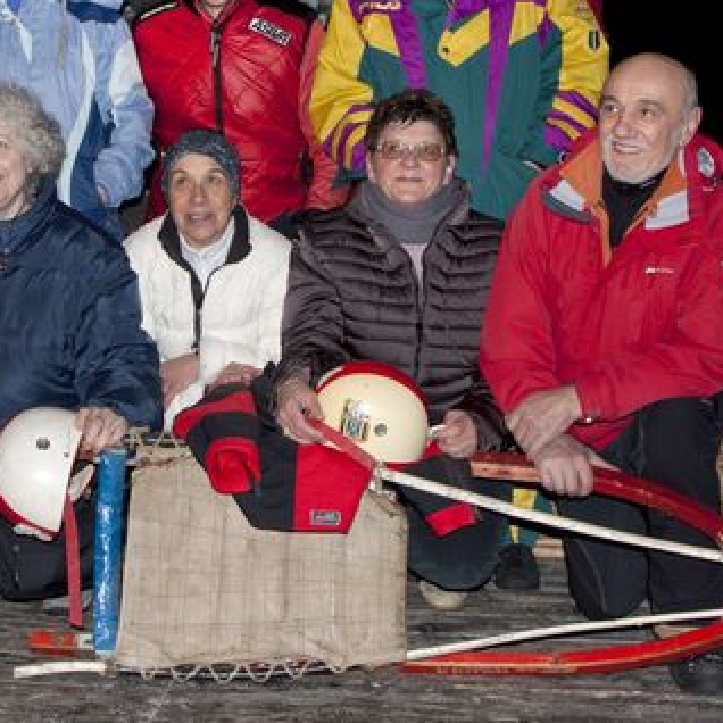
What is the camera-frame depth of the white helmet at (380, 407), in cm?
326.6
